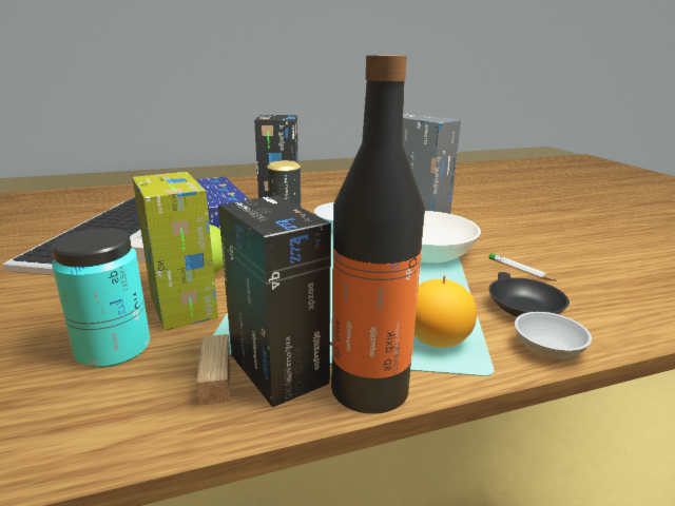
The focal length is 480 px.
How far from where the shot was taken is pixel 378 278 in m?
0.380

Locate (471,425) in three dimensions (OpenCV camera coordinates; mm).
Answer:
(445, 570, 1576)

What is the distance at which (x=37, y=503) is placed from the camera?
0.347 m

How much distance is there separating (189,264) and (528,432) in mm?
1402

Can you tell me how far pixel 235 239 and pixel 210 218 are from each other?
0.365 meters

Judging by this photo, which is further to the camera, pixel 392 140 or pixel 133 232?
pixel 133 232

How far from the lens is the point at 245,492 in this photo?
52.18 inches

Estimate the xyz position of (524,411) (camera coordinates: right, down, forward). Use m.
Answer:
(0.644, 0.546, 1.640)

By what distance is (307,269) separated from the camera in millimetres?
407

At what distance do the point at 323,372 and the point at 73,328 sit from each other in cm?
25.2

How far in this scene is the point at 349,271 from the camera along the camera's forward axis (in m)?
0.387

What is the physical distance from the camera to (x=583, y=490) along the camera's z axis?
1347 mm

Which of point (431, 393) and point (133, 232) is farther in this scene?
point (133, 232)

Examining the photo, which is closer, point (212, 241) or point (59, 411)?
point (59, 411)

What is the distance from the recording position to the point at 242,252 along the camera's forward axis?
0.419m

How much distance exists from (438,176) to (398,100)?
0.476m

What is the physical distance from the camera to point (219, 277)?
2.264 feet
